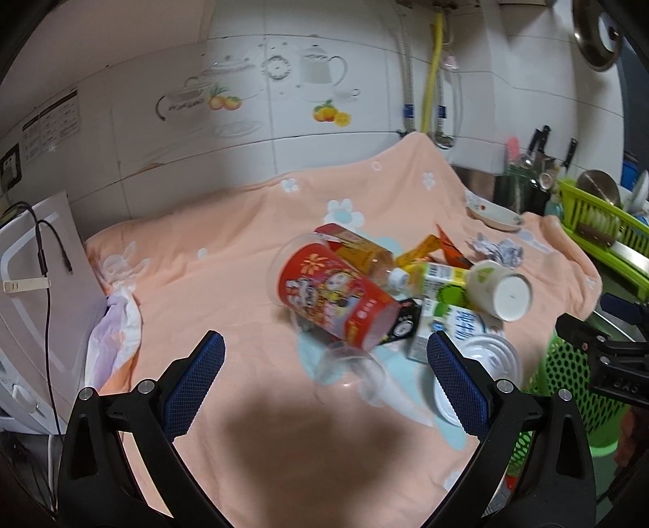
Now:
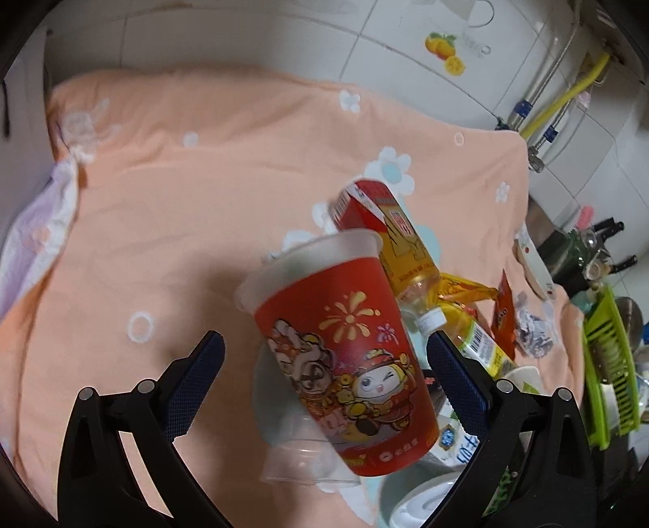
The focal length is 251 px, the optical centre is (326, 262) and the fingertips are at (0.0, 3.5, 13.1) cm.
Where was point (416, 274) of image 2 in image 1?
[370, 257]
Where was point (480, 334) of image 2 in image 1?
[435, 266]
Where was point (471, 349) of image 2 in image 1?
[429, 275]
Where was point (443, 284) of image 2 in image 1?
[403, 258]
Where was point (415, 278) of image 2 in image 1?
[372, 260]
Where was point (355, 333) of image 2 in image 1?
[317, 267]
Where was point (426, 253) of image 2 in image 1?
[374, 244]
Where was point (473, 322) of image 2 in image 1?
[428, 263]
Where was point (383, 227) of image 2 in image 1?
[340, 244]
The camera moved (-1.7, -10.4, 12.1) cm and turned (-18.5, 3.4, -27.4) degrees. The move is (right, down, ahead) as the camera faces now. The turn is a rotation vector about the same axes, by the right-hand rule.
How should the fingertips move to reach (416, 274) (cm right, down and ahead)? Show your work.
Match in image 1: (370, 257)
Lens distortion: small
Without the rotation = (370, 257) rotated by (18.5, -3.4, 27.4) degrees = (374, 195)
Parallax in y = 195 - 274 = -79 px
Pixels from centre = 195 - 262 = -67 px
Depth = (focal length * move down - pixels from centre * move ahead) / parallax = (251 * (-10.4) - (-67) * 12.1) / (-79) = (-2610.4 - (-810.7)) / (-79) = -1799.7 / (-79) = 22.8 cm
Right of the camera: about 8.6 cm
Down from the camera: about 1.2 cm
From the fingertips = (right, down, depth) - fingertips = (8.6, 1.2, 22.8) - (0.0, 3.5, 13.1) = (8.6, -2.3, 9.7) cm
Between the fingers? no
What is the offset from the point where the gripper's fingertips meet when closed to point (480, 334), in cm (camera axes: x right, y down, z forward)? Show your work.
Match in image 1: (435, 266)
Lens distortion: too large to triangulate
Depth by eye: about 21.0 cm
Right of the camera: about 15.5 cm
Down from the camera: about 7.3 cm
From the fingertips = (right, down, depth) - fingertips = (15.5, 7.3, 21.0) - (0.0, 3.5, 13.1) = (15.5, 3.8, 7.9) cm
Between the fingers? no
